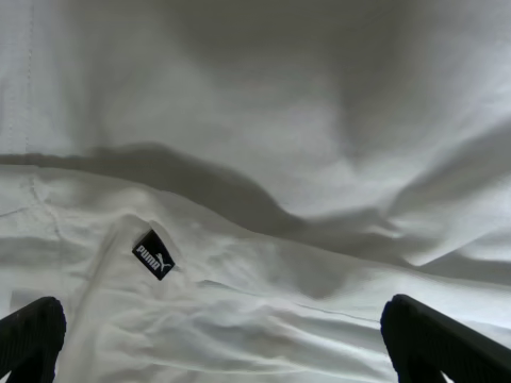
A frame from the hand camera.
From the viewpoint of the camera, is the small black label to the right or left of the fabric located at x=347, y=121?
Left.
moving the gripper 0.03 meters forward: do the fingertips end up short of the small black label? (yes/no)
Yes.
Suppose the gripper extends 0.1 meters forward. Do the fingertips end up beyond the point level with the fabric located at x=347, y=121? (yes/no)
Yes.
